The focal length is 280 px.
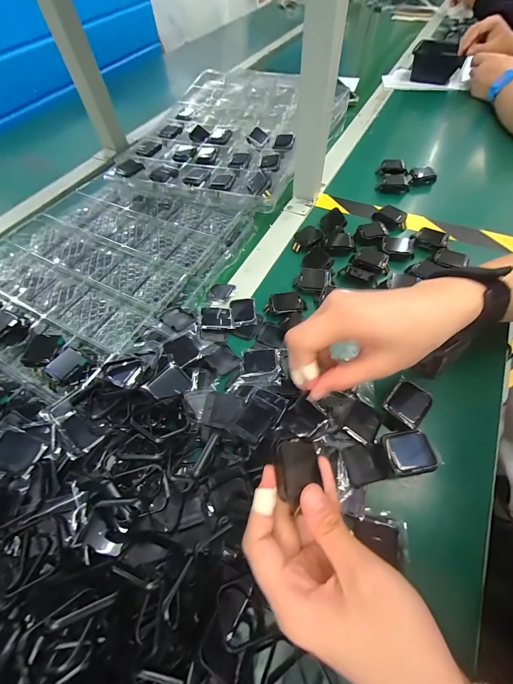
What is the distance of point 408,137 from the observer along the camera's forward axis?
2.171 feet

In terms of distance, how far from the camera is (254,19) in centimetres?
116.1

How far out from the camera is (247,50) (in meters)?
1.197

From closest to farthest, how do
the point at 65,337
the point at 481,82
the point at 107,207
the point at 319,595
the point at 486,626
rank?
the point at 319,595 → the point at 486,626 → the point at 65,337 → the point at 107,207 → the point at 481,82

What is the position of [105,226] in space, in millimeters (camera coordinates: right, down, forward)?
(-241, -184, 448)

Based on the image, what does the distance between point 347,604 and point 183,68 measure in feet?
5.362

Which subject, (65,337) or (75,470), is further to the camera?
(65,337)

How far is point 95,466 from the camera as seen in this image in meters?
0.255

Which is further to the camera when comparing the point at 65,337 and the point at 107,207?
the point at 107,207

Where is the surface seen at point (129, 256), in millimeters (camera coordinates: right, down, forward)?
(-184, -124, 407)

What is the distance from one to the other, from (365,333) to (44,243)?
1.598 ft

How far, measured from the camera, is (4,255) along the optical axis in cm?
41.5

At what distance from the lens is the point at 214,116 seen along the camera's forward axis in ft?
1.957

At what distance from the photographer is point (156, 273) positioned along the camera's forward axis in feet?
1.275

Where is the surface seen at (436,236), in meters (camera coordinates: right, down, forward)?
(0.260, -0.152, 0.405)

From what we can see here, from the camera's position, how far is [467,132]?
0.635 m

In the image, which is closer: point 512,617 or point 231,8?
point 512,617

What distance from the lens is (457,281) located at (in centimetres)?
21.7

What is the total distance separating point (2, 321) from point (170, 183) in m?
0.305

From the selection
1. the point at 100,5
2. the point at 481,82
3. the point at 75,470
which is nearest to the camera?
the point at 75,470

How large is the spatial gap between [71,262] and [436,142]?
0.804m

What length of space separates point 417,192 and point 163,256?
0.452 meters

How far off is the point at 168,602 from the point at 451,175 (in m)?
0.921
